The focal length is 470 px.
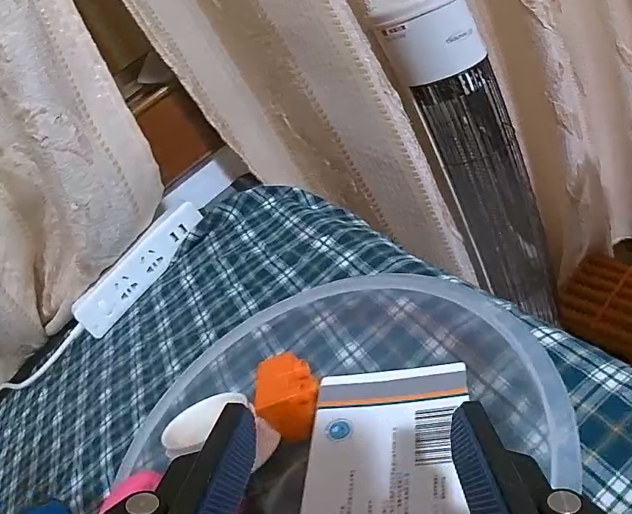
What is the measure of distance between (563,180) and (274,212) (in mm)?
569

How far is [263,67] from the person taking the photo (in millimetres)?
529

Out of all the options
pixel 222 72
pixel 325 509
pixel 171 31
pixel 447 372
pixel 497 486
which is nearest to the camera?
pixel 497 486

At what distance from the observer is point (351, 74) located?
0.463 m

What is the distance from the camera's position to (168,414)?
0.251 metres

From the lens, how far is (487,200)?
604 mm

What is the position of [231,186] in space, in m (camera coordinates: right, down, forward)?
(-0.116, -0.096, 0.627)

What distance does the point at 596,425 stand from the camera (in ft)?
0.475

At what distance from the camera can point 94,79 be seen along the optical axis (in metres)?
0.422

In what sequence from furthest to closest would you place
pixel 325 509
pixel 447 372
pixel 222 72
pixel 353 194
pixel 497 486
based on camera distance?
pixel 353 194 > pixel 222 72 > pixel 447 372 > pixel 325 509 > pixel 497 486

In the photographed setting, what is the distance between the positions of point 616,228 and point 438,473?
1.076 metres

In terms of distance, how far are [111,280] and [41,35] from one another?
10.82 inches

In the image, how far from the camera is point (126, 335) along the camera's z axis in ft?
1.451

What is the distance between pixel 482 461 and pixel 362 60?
44.3cm

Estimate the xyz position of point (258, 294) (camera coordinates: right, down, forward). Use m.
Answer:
(-0.044, 0.029, 0.357)

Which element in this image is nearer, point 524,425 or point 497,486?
point 497,486

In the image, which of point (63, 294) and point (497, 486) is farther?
point (63, 294)

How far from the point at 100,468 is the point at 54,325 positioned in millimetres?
306

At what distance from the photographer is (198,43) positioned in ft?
1.688

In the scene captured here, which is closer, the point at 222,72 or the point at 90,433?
the point at 90,433

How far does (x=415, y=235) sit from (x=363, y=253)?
11.26 inches

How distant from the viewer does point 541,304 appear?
734 mm

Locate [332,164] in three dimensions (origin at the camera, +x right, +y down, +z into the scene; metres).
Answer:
(0.020, -0.116, 0.581)
